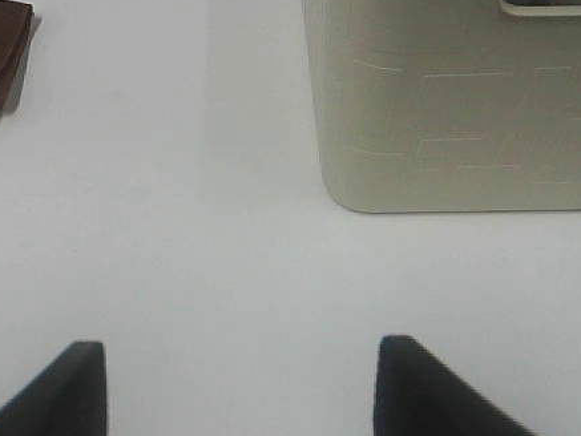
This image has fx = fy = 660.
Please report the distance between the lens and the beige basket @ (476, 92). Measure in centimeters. 37.6 cm
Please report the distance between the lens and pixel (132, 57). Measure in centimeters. 57.3 cm
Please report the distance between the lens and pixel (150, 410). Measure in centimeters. 37.2 cm
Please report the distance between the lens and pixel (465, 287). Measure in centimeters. 43.6 cm
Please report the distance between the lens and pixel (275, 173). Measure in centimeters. 49.3 cm
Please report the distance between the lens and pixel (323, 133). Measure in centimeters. 45.1 cm
